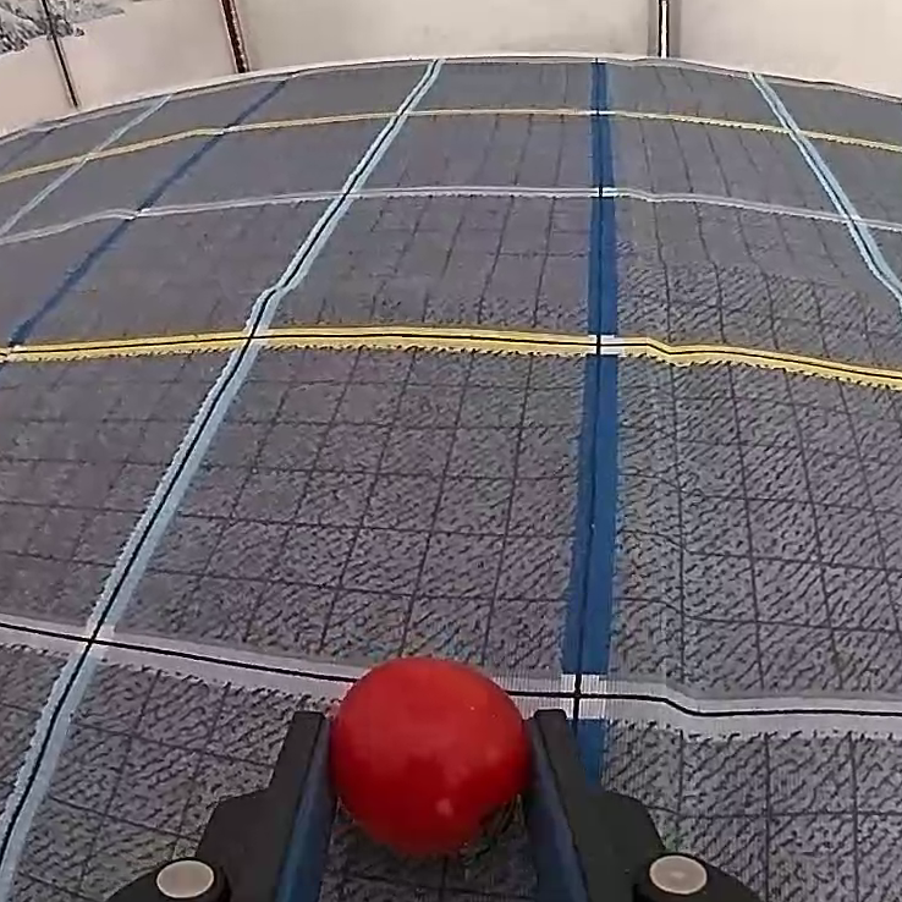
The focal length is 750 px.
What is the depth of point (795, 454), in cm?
16.7
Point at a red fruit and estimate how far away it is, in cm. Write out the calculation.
Location: (428, 741)
Opposite edges: (353, 817), (494, 684)
Size in pixels = sqrt((494 - 353)^2 + (817 - 684)^2) = 194 px
Physical size ≈ 2.9 cm
Distance from the camera = focal length * physical size / size in pixels = 750 * 2.9 / 194 = 11.2 cm
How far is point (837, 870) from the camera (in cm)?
10.4
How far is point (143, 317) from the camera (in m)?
0.243
